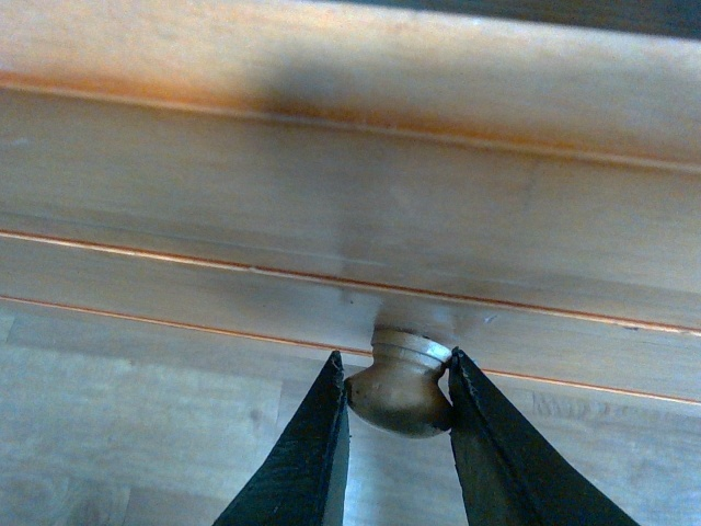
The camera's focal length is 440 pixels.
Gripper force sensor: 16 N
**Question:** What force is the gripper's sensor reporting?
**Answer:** The gripper force sensor reads 16 N.

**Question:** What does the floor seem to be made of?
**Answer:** Wood or wood-look planks

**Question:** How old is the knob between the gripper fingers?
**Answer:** Can't tell from the photo

**Question:** Which one is closer up, point (432, 424) or point (669, 447)? Tell me briefly.
**Answer:** Looks like point (432, 424).

**Question:** Estimate the camera's range to point (136, 398). Tell me briefly.
**Answer:** About 41.5 centimeters from the camera.

**Question:** Estimate the distance between the camera and point (154, 52). Tell me briefly.
**Answer:** Estimated at 3.4 centimeters.

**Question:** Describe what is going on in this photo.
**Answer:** Two dark gripper fingers are positioned on either side of a rounded knob on the front of a piece of furniture, which looks like a drawer. The camera looks down at it, with a plank-patterned floor below. The light is dim and bluish, with some orange-brown edges along the furniture.

